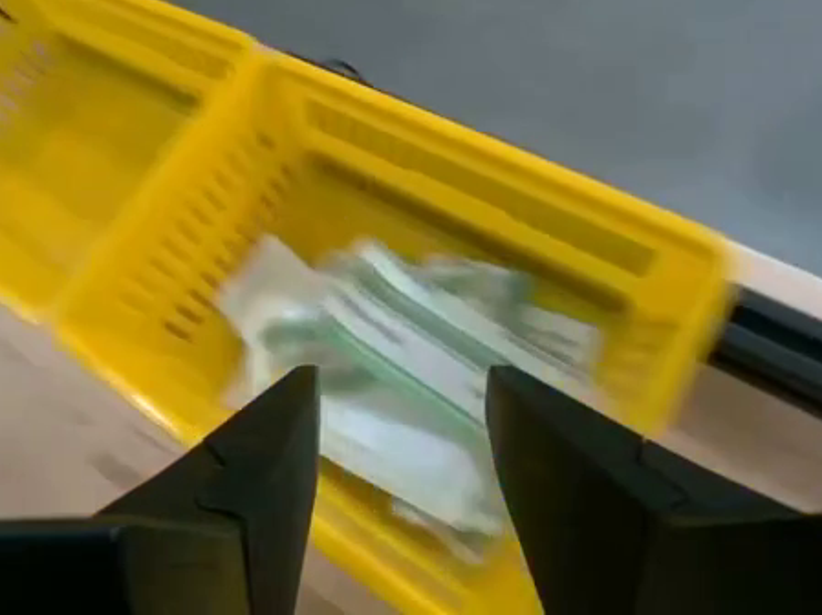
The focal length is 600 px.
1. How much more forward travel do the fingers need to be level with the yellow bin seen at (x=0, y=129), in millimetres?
185
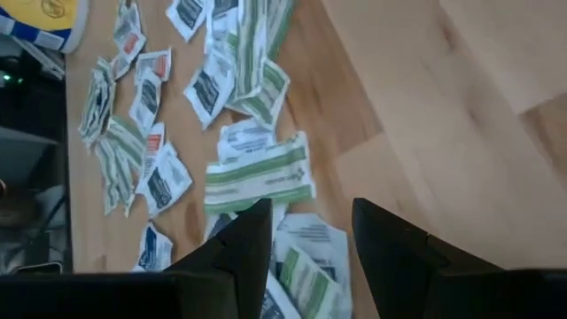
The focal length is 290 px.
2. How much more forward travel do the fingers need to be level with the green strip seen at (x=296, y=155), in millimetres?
50
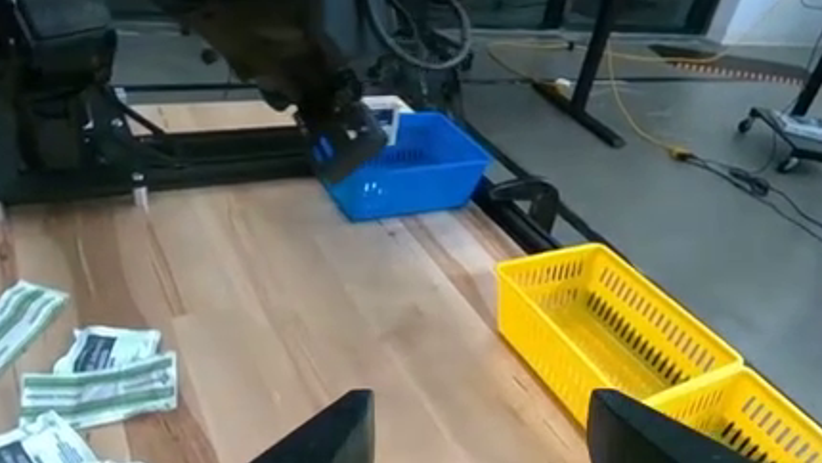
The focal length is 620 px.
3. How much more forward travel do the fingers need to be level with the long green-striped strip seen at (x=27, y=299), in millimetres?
301
